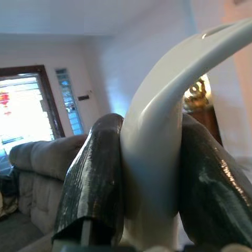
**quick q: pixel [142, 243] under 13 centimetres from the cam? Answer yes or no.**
Yes.

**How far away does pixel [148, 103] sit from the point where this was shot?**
6 centimetres.

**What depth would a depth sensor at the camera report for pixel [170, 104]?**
6 centimetres.

